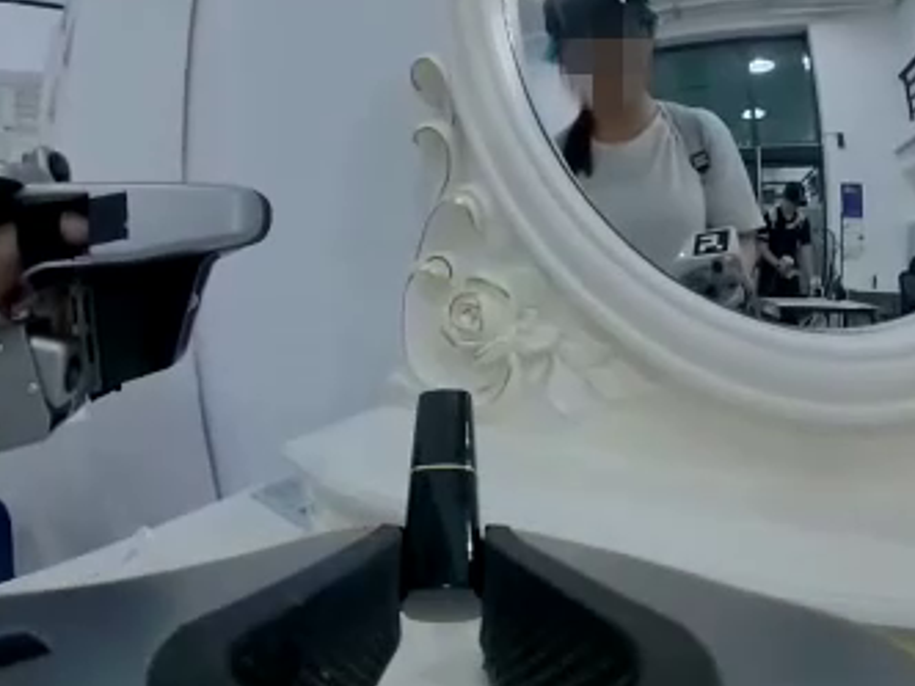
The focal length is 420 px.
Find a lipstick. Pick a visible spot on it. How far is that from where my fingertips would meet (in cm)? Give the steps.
Where the fingertips would meet: pixel (430, 520), depth ≈ 10.7 cm
Lipstick: pixel (442, 472), depth ≈ 11.5 cm
Ahead = object depth − fingertip depth = 11.5 − 10.7 = 0.8 cm
Right of the fingertips ≈ 0.3 cm
Down from the fingertips ≈ -1.1 cm
Total distance = √(ahead² + right² + down²) = √(0.8² + 0.3² + (-1.1)²) = 1.4 cm
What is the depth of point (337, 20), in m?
0.444
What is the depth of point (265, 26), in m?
0.546
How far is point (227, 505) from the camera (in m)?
0.382
